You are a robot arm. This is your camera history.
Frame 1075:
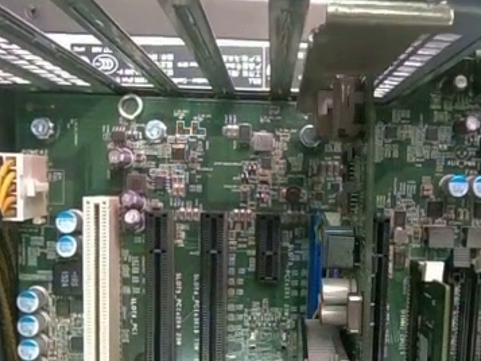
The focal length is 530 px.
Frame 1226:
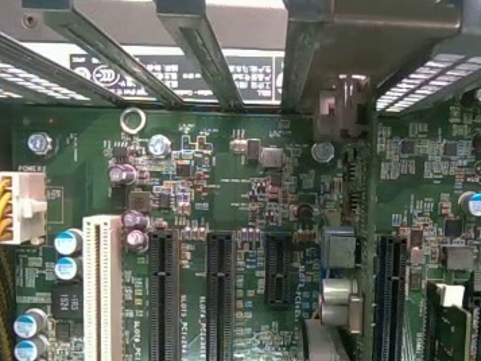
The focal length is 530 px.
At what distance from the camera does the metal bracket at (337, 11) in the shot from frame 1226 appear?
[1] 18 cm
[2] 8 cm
2
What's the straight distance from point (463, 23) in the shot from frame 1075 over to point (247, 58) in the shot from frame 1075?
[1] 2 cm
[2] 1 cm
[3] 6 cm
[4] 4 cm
3
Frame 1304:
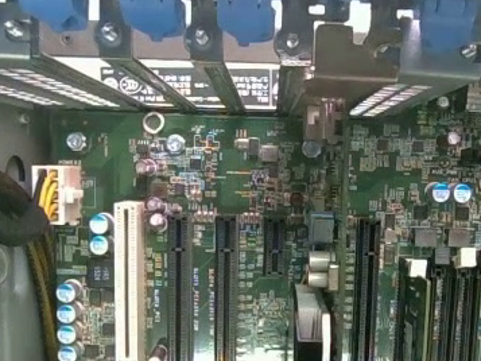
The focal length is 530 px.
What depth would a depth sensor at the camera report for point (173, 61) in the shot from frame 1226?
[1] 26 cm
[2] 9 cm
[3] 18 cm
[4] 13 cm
4
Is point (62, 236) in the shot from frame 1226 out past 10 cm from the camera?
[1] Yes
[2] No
1
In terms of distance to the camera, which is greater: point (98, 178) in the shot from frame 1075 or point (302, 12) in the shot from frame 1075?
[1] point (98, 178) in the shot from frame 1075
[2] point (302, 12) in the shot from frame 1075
1
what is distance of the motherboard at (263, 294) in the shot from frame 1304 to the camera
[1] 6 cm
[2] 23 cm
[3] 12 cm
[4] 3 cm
2
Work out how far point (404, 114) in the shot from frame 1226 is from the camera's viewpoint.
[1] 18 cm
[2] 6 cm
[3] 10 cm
1
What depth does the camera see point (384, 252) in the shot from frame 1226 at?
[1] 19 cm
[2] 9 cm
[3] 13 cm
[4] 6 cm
1
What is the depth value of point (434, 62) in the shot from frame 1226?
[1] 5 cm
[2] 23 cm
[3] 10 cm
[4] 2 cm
3
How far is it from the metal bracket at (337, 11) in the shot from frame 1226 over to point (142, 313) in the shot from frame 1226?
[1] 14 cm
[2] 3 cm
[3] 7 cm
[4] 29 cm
1
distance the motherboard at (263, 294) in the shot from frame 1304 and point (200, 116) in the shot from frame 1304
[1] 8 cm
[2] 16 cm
1
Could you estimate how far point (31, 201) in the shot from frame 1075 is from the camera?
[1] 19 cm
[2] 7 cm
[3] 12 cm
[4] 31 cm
1
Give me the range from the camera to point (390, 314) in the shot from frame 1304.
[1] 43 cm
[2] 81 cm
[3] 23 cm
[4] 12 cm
3
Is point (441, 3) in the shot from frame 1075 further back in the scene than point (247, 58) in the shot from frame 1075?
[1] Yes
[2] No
2
